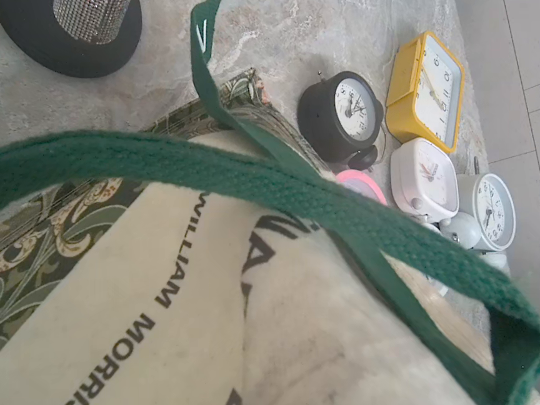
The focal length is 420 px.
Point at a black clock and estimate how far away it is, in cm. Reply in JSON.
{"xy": [341, 110], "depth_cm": 46.4}
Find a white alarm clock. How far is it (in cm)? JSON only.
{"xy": [425, 191], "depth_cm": 52.0}
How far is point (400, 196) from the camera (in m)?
0.534
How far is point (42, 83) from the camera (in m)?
0.318
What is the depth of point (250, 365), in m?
0.091
